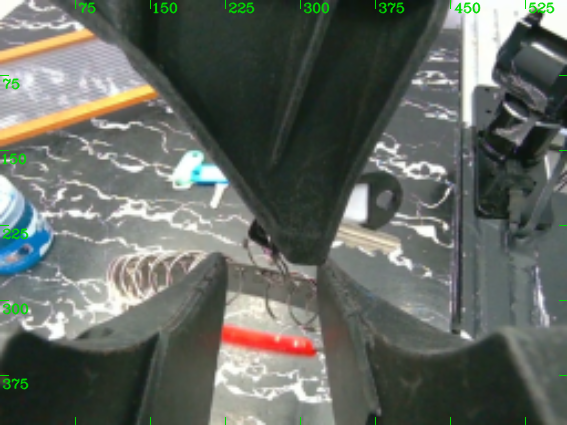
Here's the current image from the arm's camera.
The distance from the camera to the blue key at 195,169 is 0.408 m.
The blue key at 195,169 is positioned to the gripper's left.
